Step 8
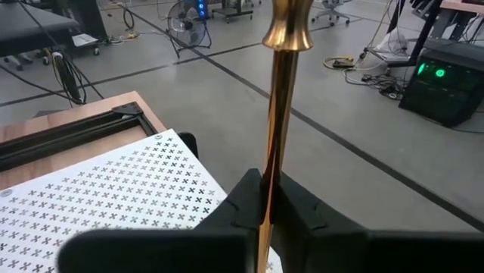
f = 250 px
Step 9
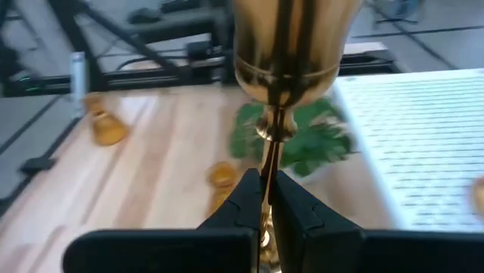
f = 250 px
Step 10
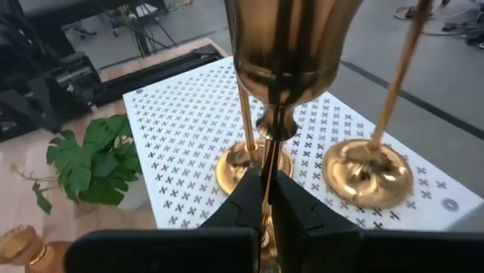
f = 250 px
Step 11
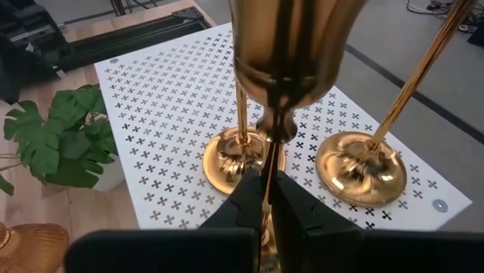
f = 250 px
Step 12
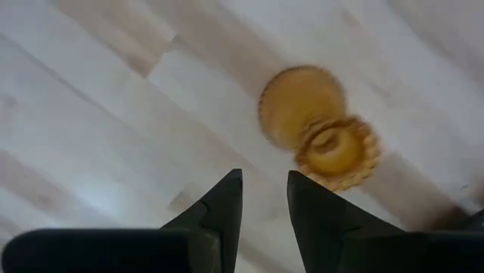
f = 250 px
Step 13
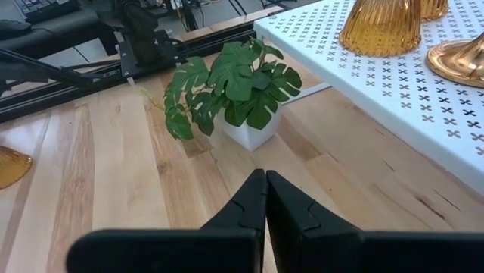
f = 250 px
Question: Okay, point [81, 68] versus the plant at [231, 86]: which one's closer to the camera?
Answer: The plant at [231, 86].

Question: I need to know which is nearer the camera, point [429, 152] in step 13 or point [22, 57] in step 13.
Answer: Point [429, 152] in step 13.

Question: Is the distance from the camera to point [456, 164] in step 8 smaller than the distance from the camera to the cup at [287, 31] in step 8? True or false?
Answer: False.

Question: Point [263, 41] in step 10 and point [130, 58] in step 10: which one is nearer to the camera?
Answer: Point [263, 41] in step 10.

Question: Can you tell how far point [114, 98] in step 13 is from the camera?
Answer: 49.4 centimeters.

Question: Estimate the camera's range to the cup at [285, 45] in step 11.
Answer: 6.8 centimeters.

